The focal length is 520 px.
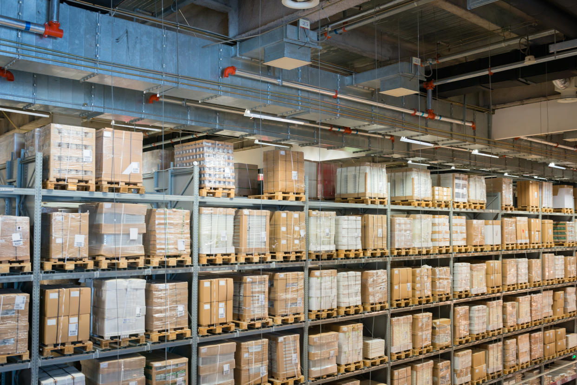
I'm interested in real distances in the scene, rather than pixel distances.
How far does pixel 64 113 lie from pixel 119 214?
198 cm

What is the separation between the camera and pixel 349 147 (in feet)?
39.6

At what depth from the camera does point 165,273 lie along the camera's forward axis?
730 cm

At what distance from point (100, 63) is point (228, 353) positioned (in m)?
4.62

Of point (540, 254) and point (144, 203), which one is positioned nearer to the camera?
point (144, 203)

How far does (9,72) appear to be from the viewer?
693 cm

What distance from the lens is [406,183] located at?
1188 cm

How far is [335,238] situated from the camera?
10.3 metres

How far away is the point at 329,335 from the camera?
9.43 m

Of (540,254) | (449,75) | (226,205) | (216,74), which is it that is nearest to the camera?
(216,74)

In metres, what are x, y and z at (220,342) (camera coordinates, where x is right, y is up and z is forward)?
(-1.06, -2.35, 8.18)

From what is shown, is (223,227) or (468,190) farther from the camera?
(468,190)

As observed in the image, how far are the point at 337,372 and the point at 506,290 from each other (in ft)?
21.3

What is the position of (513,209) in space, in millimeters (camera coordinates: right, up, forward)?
(6421, -491, 14938)

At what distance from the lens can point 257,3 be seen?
8.20 meters

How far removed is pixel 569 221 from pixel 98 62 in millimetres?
15759

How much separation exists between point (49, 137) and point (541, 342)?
14.2 metres

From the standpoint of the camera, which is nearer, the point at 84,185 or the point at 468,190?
the point at 84,185

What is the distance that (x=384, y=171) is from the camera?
36.5ft

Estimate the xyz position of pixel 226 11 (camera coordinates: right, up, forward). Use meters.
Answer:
(-1.07, 3.15, 9.09)

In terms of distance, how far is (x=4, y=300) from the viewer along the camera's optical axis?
6.17 metres

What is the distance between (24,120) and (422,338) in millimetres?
10352

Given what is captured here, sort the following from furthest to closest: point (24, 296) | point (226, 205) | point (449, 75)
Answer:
point (449, 75)
point (226, 205)
point (24, 296)
